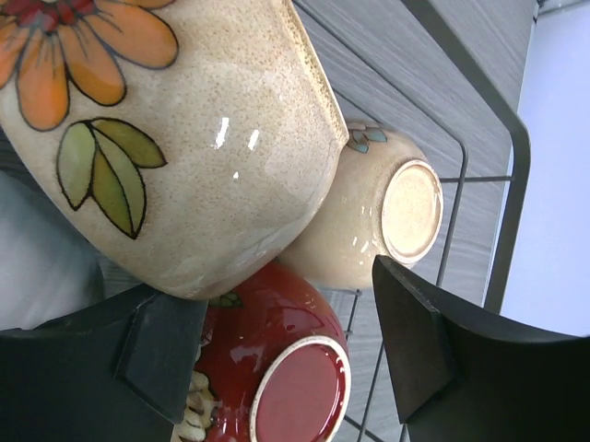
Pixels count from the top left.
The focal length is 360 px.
(1) Find the distance between the spot at pixel column 415, row 250 and the camera.
(a) 20 cm
(b) 93 cm
(c) 44 cm
Solution: (a) 20 cm
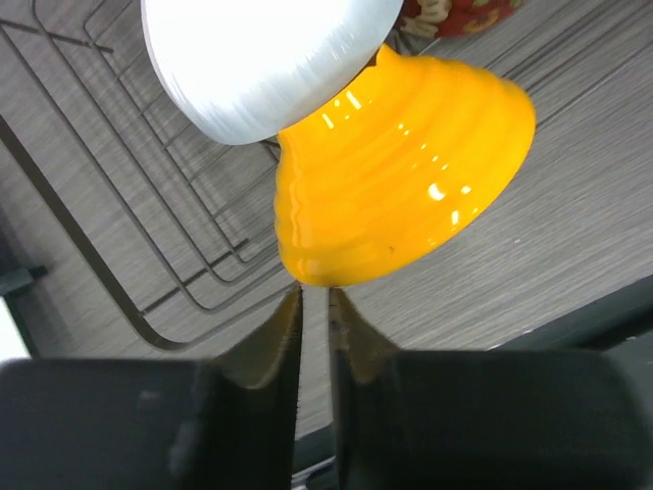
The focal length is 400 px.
(2) Find the distance between the spot at pixel column 609, row 133 and the camera.
(a) 23 cm
(b) 51 cm
(c) 112 cm
(d) 11 cm
Solution: (a) 23 cm
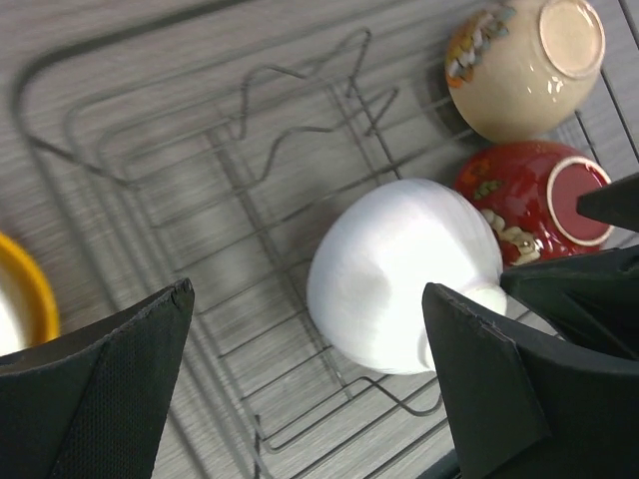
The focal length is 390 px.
(3) Find the distance between the spot at pixel column 326, row 270 and the camera.
(a) 21 cm
(b) 76 cm
(c) 11 cm
(d) 39 cm
Solution: (a) 21 cm
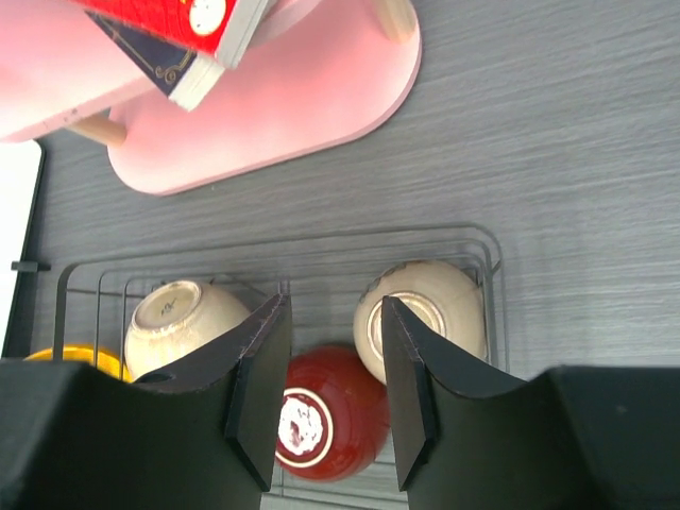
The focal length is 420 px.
(4) Find the distance between the spot at pixel column 558, row 81 and the camera.
(a) 70 cm
(b) 36 cm
Solution: (b) 36 cm
